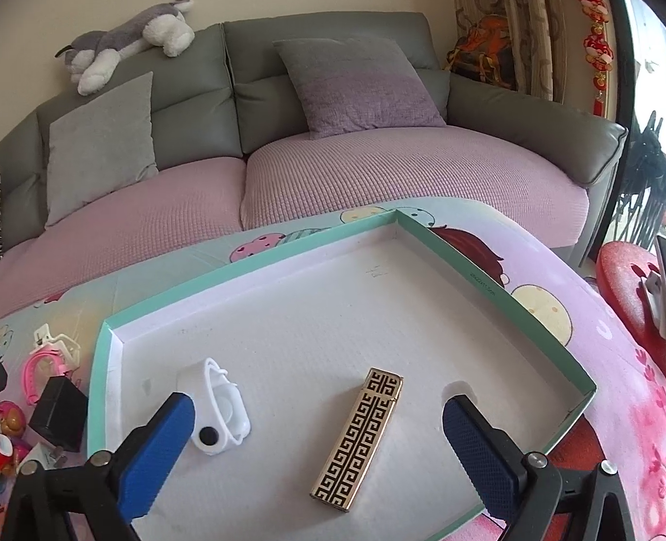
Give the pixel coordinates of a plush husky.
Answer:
(131, 39)

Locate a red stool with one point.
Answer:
(636, 276)

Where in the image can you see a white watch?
(219, 410)

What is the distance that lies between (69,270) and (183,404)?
1.560 feet

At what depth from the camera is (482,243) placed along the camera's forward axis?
27.3 cm

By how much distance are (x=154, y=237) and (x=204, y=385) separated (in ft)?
1.167

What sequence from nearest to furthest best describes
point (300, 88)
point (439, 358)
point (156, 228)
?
point (439, 358), point (156, 228), point (300, 88)

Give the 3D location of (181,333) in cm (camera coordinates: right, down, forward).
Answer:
(-12.4, 4.9, 21.9)

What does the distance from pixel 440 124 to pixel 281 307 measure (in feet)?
2.610

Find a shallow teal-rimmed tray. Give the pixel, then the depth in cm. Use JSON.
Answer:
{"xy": [495, 296], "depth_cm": 19.3}

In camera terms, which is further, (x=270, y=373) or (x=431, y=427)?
(x=270, y=373)

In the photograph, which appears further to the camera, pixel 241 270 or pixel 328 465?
pixel 241 270

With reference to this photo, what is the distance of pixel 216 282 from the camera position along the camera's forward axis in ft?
0.768

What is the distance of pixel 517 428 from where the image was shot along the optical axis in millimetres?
134

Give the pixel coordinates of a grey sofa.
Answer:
(395, 32)

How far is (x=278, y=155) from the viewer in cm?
63.2

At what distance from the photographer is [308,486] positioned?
125 mm

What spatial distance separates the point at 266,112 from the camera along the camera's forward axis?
30.82 inches

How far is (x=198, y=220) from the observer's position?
16.86 inches

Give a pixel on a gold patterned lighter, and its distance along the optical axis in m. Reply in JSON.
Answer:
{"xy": [359, 439], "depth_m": 0.131}

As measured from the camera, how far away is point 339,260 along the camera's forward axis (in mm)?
270

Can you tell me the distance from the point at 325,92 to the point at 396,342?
0.712 m

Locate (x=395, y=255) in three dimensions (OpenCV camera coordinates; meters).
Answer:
(0.057, -0.014, 0.268)
